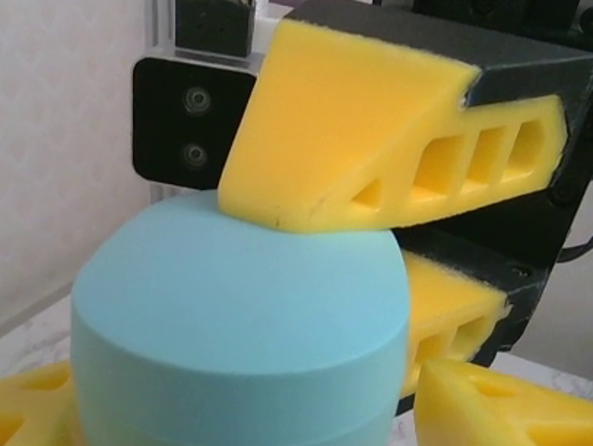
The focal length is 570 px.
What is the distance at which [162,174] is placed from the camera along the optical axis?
0.18 metres

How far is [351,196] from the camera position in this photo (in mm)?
78

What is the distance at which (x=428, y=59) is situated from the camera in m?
0.08

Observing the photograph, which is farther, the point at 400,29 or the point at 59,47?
the point at 59,47

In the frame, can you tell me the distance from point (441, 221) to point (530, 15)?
5.3 centimetres

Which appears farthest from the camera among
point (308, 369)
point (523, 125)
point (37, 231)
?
point (37, 231)

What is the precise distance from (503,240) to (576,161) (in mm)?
25

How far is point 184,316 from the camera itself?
0.06 metres

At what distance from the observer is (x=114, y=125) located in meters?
0.77

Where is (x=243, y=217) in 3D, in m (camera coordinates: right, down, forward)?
(-0.007, -0.001, 0.079)

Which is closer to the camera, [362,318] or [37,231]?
[362,318]

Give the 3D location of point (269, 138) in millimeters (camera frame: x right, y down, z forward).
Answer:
(-4, -12, 80)

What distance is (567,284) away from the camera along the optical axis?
0.69m

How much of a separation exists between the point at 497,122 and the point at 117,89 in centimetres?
73.7

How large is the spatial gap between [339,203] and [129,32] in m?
0.75

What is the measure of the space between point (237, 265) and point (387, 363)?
0.02 m

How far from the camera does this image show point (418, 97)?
78 millimetres

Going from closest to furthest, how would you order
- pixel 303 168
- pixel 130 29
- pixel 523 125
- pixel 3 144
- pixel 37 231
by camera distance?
pixel 303 168 → pixel 523 125 → pixel 3 144 → pixel 37 231 → pixel 130 29

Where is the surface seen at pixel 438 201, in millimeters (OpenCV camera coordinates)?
(22, -4, 92)

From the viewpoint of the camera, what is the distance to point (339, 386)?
5.8 cm

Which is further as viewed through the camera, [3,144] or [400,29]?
[3,144]

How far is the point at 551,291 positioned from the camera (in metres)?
0.71
